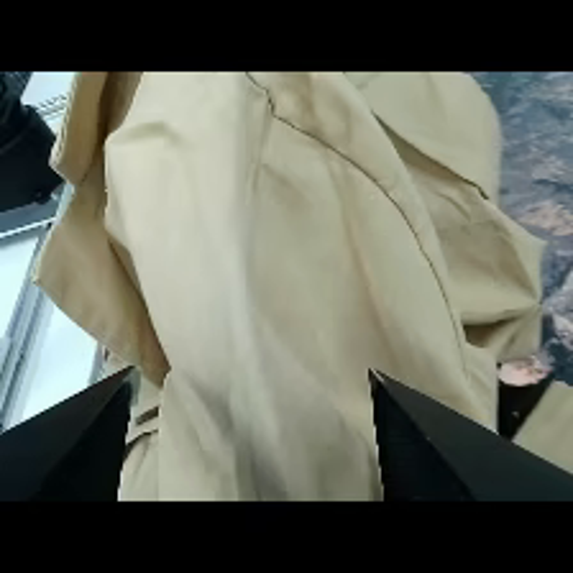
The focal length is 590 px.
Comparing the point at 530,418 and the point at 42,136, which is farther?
the point at 42,136

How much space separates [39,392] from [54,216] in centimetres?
25.1

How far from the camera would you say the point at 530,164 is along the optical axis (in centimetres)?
47.5

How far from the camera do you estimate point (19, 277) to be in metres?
0.647

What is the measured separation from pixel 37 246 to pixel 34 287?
75mm

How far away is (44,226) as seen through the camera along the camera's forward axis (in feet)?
2.262

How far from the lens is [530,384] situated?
1.164 ft

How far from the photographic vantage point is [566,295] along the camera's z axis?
15.27 inches

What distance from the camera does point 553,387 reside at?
0.349 m

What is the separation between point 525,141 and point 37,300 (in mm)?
484

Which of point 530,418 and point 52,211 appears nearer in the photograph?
point 530,418

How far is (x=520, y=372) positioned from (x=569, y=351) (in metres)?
0.032

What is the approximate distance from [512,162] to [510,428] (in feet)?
0.812

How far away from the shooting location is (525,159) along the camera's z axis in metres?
0.480

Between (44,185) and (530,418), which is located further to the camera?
(44,185)

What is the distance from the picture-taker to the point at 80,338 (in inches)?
21.61

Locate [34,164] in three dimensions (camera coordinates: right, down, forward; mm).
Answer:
(-255, -182, 700)

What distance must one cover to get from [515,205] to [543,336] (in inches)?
5.04

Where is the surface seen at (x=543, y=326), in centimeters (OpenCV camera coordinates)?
(19.0, 0.5, 37.8)

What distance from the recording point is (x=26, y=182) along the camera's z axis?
70.5 cm

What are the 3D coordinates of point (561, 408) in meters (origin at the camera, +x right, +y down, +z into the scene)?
(0.180, 0.052, 0.340)
